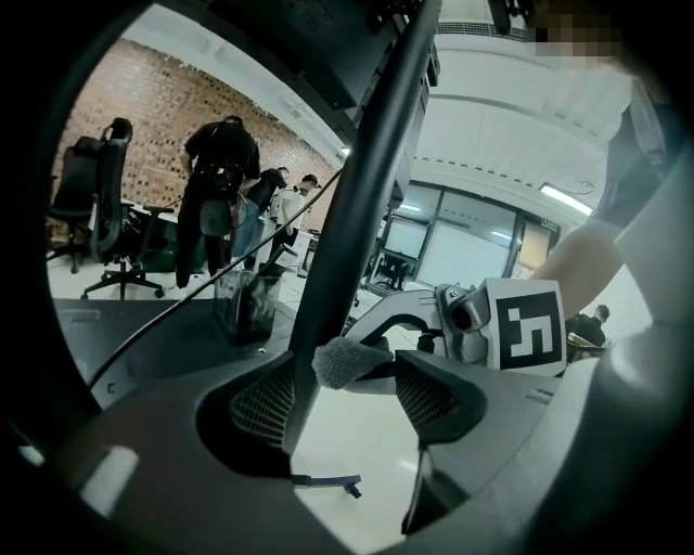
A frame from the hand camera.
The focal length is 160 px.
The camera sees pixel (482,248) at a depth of 266.1 centimeters.
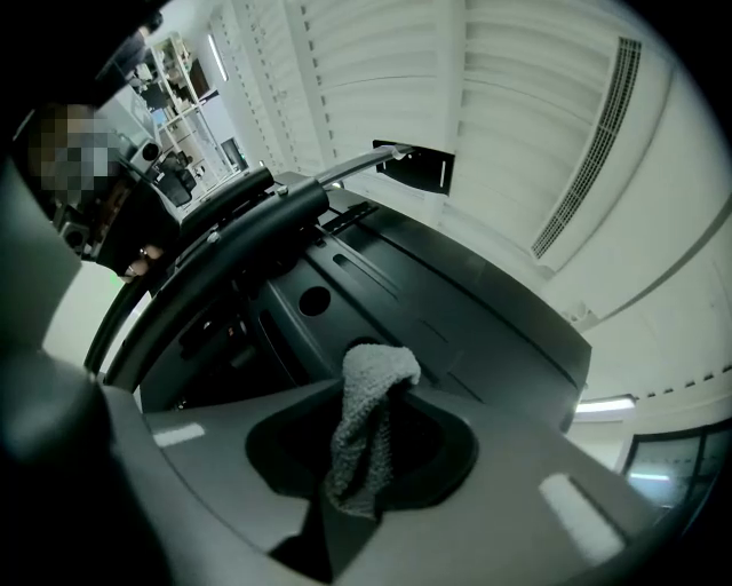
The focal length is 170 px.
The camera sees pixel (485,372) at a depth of 16.9 centimeters.
